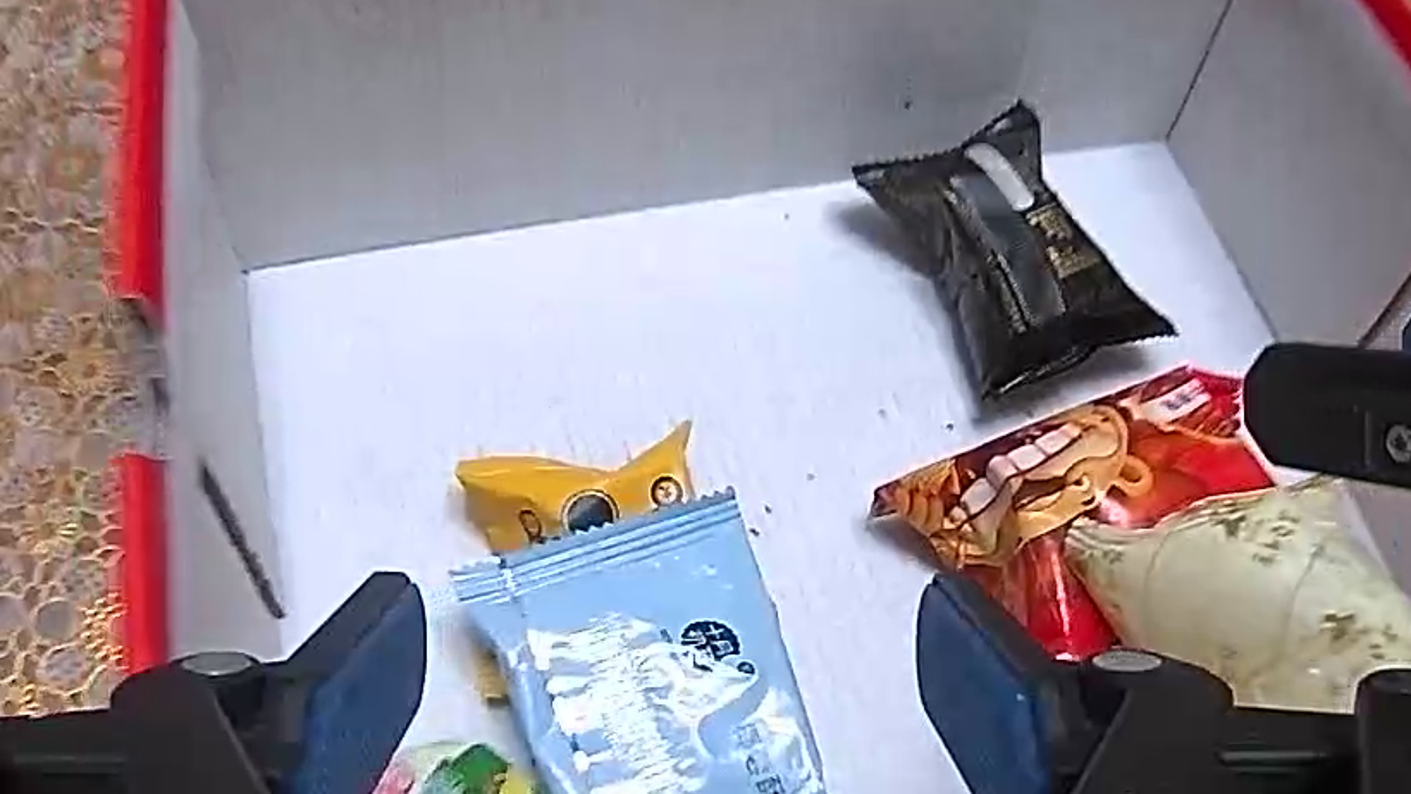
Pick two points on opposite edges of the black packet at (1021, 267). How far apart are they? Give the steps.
True size ≈ 6.4 cm
Edges: (954, 147), (1078, 368)
Size in pixels = √((1078 - 954)² + (368 - 147)²) = 253 px
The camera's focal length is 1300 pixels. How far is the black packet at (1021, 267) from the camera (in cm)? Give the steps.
Depth = focal length · true size / size in pixels = 1300 · 6.4 / 253 = 32.9 cm
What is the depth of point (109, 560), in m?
0.275
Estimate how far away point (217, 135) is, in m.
0.285
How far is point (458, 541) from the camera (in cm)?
28.5
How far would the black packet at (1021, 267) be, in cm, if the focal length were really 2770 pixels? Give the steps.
Depth = focal length · true size / size in pixels = 2770 · 6.4 / 253 = 70.1 cm
